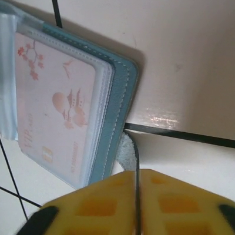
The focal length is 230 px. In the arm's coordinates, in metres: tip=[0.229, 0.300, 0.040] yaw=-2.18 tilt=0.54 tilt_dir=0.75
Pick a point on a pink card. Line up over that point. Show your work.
Pink card: at (59, 112)
Spot straight below the gripper: (165, 147)
Error right in the picture ≈ -0.060 m
Error up in the picture ≈ 0.011 m
Picture right, in the arm's axes = (cos(yaw), sin(yaw)) = (cos(-2.18), sin(-2.18)) = (-0.572, -0.820)
Picture up, in the arm's axes = (-sin(yaw), cos(yaw)) = (0.820, -0.572)
Move = error right · picture right + error up · picture up = -0.060 · (-0.572, -0.820) + 0.011 · (0.820, -0.572) = (0.043, 0.043) m
Target = tip + move = (0.229, 0.300) + (0.043, 0.043) = (0.272, 0.343) m
Length of the move = √(0.043² + 0.043²) = 0.061 m
Lined up before moving (within 0.02 m)? 0.061 ≥ 0.02, so no
